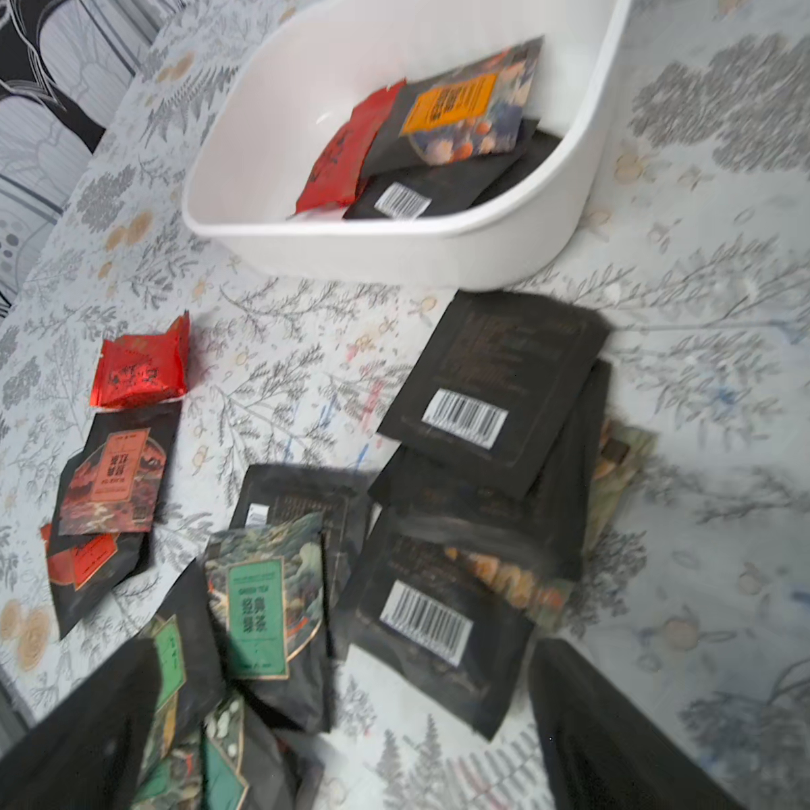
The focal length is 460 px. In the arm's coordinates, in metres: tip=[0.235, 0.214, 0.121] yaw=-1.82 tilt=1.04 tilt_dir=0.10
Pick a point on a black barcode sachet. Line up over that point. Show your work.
Black barcode sachet: at (433, 615)
Spot straight below the gripper: (477, 663)
Offset right in the image ≈ -0.016 m
Offset up in the image ≈ 0.015 m
Image right, in the arm's axes = (cos(yaw), sin(yaw)) = (cos(-1.82), sin(-1.82)) = (-0.247, -0.969)
Image up, in the arm's axes = (-sin(yaw), cos(yaw)) = (0.969, -0.247)
Move = offset right * image right + offset up * image up = -0.016 * (-0.247, -0.969) + 0.015 * (0.969, -0.247) = (0.018, 0.012) m
Goal = tip + move = (0.235, 0.214) + (0.018, 0.012) = (0.253, 0.226) m
Length of the move = sqrt(0.018^2 + 0.012^2) = 0.022 m
Lined up already (within 0.02 m)? 0.022 >= 0.02, so no
